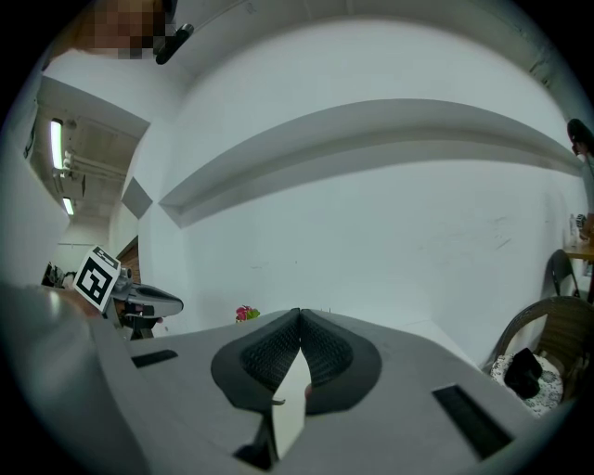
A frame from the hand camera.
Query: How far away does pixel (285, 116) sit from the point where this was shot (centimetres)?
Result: It's roughly 38.1 cm from the lens.
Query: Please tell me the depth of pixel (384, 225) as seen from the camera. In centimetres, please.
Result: Roughly 43.1 cm from the viewpoint.
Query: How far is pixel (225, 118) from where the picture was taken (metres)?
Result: It's about 0.483 m away.
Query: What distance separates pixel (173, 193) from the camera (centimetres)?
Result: Estimated at 61.2 cm.
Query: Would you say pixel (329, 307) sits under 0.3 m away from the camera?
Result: No.
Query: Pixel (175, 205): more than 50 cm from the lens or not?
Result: Yes.
